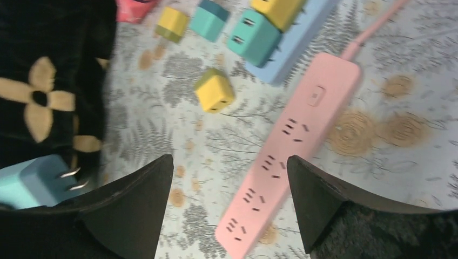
If the teal plug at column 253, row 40 and the pink power strip at column 323, row 93 were both pushed rightward across the camera's view, which of the pink power strip at column 323, row 93 or the teal plug would be in the lead? Answer: the pink power strip
Cropping away the half of the image with the blue power strip at column 298, row 37, which half would be kept, left or right? Answer: left
Which would survive longer if the image were gradually cropped from the right: the teal plug or the pink power strip at column 323, row 93? Answer: the teal plug
If the picture were flipped upside down, would the blue power strip at column 298, row 37 be below the yellow cube at column 212, row 87? Answer: yes
Which of the pink power strip at column 323, row 93 or the blue power strip at column 298, row 37 survives longer if the picture is cropped upward from its bottom? Answer: the blue power strip
